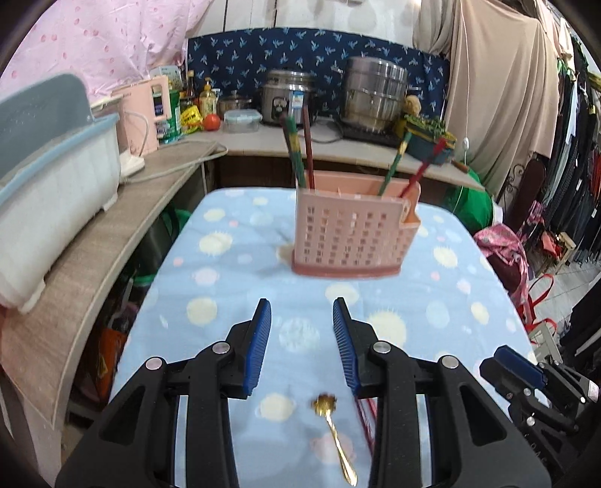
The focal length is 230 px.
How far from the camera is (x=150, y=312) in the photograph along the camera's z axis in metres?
0.275

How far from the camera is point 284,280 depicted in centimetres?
35.0

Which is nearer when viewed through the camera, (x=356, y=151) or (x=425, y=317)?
(x=425, y=317)

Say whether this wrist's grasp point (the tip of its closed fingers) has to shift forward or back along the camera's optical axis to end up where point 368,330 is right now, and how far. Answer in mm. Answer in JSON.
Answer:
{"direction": "back", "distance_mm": 37}

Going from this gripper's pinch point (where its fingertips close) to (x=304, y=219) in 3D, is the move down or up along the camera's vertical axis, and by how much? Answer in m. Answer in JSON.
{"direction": "up", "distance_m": 0.066}

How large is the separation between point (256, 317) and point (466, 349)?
33.7 cm

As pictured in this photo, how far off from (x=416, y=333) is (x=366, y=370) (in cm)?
27.1

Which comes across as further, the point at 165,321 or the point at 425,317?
the point at 425,317

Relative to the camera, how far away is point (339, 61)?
2.960 feet

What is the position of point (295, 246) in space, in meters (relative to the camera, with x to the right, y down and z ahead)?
(-0.008, 0.005, 0.335)

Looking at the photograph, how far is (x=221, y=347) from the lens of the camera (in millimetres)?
77

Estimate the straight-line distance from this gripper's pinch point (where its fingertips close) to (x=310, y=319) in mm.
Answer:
185

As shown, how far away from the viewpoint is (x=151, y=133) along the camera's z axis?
553mm

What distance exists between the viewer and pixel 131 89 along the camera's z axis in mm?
407

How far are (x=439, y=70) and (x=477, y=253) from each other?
3.675 feet

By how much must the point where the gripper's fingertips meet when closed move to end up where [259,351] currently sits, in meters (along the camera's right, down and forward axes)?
(-0.017, 0.011, -0.041)

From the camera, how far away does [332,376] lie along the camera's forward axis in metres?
0.241

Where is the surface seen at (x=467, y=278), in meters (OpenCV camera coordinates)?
(0.329, 0.069, 0.369)

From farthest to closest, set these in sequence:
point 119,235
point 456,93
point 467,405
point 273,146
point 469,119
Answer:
point 469,119, point 456,93, point 273,146, point 119,235, point 467,405

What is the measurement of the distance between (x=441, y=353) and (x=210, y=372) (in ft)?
1.059

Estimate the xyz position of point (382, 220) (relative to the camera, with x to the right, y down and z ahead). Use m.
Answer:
(0.108, -0.030, 0.291)

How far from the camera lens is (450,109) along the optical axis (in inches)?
35.66

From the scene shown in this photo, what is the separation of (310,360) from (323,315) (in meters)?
0.068

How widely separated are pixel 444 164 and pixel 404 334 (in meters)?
0.927

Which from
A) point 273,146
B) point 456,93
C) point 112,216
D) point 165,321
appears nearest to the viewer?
point 165,321

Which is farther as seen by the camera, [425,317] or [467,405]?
[425,317]

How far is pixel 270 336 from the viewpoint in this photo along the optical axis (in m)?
0.278
